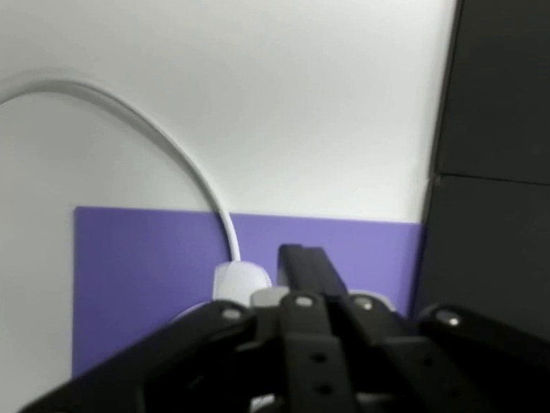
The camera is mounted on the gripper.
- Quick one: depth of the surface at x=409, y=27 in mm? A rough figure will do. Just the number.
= 376
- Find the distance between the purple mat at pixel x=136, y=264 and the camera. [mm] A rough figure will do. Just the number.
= 374
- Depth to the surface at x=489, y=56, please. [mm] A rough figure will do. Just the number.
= 382
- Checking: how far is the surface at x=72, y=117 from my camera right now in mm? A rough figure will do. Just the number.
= 357
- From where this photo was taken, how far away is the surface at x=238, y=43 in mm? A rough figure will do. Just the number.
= 365
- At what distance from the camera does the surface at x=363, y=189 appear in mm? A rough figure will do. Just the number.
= 386
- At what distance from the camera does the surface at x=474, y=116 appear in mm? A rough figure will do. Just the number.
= 385
